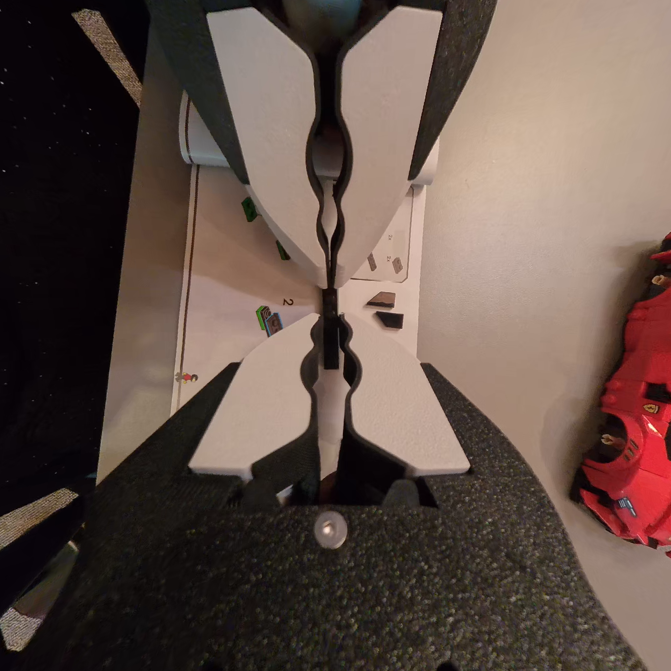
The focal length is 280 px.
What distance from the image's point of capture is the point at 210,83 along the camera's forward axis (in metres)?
0.081

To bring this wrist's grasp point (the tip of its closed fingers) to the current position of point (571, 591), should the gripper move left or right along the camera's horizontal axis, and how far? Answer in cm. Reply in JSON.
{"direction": "right", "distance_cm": 4.1}

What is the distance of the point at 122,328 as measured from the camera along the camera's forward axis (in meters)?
0.146

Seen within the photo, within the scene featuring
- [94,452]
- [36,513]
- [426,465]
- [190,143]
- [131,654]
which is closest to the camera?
[131,654]

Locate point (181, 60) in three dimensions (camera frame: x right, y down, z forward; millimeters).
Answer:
(-43, -76, 78)

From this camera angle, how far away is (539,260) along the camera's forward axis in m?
0.157

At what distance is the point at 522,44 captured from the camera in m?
0.163

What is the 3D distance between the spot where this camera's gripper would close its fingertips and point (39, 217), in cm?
16.8

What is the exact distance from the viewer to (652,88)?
16.5cm

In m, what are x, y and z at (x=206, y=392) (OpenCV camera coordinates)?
(-0.038, 0.017, 0.083)

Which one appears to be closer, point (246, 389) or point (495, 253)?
point (246, 389)

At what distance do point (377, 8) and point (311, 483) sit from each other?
7.23 inches

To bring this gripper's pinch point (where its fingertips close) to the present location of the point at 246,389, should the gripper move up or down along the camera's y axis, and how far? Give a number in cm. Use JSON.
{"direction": "down", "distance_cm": 2.5}

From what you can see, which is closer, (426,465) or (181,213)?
(426,465)

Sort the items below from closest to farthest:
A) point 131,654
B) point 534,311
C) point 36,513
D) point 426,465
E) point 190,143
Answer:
point 131,654 < point 426,465 < point 190,143 < point 534,311 < point 36,513

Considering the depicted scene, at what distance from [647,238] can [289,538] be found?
0.770 ft

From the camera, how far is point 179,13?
72 millimetres

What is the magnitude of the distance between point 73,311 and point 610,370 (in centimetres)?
30.6

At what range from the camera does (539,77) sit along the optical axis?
0.163 m

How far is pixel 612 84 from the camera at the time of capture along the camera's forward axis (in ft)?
0.539

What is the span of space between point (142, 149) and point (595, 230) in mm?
255

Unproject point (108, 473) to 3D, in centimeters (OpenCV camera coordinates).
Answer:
(-11.4, 7.0, 14.2)

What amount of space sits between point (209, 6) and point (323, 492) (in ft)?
0.598

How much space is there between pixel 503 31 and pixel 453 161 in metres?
0.084

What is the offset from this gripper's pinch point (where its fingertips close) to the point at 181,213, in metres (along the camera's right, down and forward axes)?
(-0.080, -0.057, 0.006)

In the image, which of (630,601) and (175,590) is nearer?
(175,590)

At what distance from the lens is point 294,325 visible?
116 millimetres
